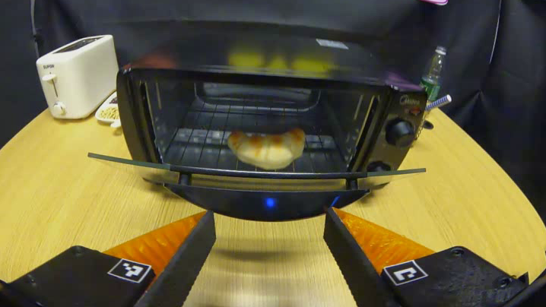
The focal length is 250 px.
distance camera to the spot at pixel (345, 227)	128 mm.
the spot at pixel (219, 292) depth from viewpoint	201 mm.
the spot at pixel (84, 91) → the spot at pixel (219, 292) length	460 mm.
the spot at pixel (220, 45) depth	273 mm.
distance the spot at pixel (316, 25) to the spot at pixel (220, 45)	440 mm.
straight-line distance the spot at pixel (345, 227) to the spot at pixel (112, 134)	415 mm.
